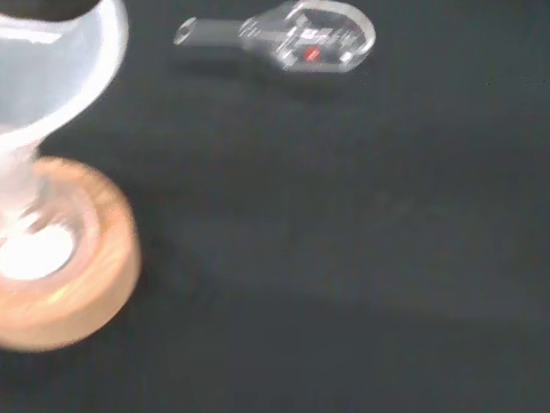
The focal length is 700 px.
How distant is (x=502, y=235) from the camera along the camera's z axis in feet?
1.156

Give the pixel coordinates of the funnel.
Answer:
(14, 74)

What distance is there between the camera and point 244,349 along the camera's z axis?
31.1 cm

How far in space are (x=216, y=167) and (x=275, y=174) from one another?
0.030m

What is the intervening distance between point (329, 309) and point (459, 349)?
62 mm

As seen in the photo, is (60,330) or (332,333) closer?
(60,330)

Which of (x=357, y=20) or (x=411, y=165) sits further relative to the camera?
(x=357, y=20)

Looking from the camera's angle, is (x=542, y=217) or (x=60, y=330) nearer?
(x=60, y=330)

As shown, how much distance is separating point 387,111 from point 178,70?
117 millimetres

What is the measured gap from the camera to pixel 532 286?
0.339 m

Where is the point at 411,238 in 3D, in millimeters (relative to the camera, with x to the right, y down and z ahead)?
(68, 16, 347)

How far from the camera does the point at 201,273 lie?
1.075 ft

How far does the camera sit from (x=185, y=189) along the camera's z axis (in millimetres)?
350

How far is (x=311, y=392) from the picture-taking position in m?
0.304

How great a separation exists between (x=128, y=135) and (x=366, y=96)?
0.131 m

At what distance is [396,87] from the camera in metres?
0.396

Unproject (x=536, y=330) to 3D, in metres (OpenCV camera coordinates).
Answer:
(0.124, 0.059, 0.328)

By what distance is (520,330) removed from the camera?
327 millimetres
